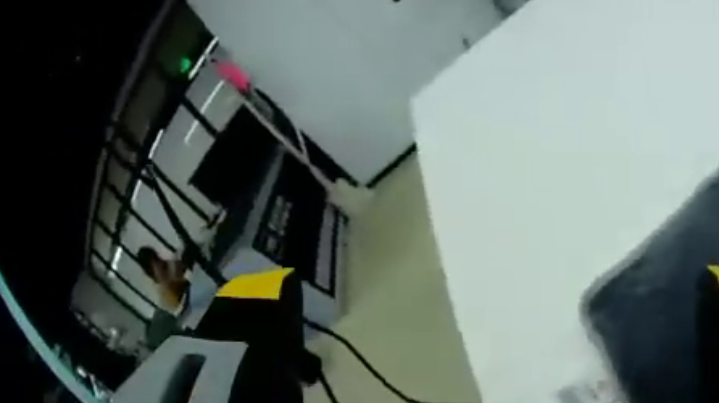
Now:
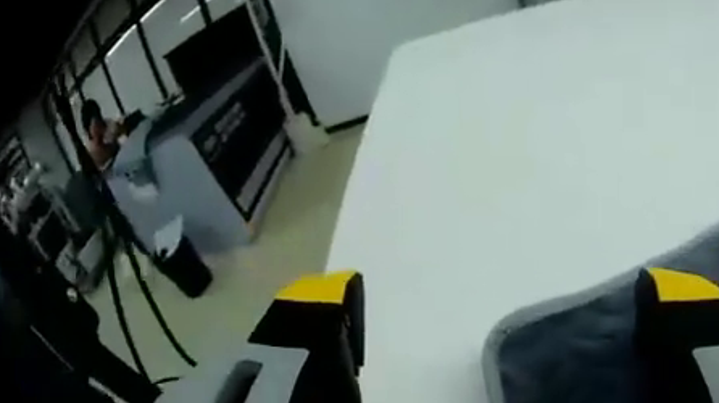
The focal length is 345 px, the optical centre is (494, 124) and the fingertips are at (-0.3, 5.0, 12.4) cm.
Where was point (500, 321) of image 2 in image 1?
[584, 291]
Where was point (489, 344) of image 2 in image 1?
[581, 310]
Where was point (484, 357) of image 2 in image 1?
[580, 319]
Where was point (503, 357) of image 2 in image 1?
[592, 314]
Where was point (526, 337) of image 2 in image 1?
[601, 297]
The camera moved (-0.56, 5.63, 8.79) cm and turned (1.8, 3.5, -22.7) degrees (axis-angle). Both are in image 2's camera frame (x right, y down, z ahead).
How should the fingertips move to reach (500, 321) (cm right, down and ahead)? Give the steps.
Same point in image 1: (584, 291)
Lens distortion: too large to triangulate
Estimated depth: about 15.2 cm
Right of the camera: about 0.3 cm
Down from the camera: about 9.9 cm
Offset = (right, down, depth) - fingertips = (0.3, 9.9, 15.2) - (-0.3, 5.0, 12.4) = (0.6, 4.9, 2.8) cm
If I closed now, would that point be between the fingertips? no
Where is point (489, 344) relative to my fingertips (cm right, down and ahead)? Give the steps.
Same point in image 1: (581, 310)
Lens distortion: too large to triangulate
Estimated depth: about 14.1 cm
Right of the camera: about -0.2 cm
Down from the camera: about 10.5 cm
Offset = (right, down, depth) - fingertips = (-0.2, 10.5, 14.1) - (-0.3, 5.0, 12.4) = (0.1, 5.5, 1.7) cm
If I closed now, would that point be between the fingertips? no
